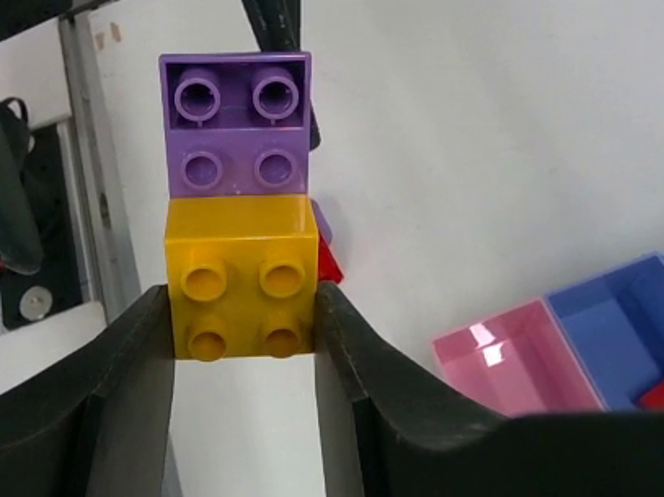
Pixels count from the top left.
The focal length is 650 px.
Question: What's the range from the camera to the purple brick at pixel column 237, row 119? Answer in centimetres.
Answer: 13.8

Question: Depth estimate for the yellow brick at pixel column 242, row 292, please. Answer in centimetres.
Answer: 13.5

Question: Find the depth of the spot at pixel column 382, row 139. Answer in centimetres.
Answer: 54.5

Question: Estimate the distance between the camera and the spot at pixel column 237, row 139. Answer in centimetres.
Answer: 13.7

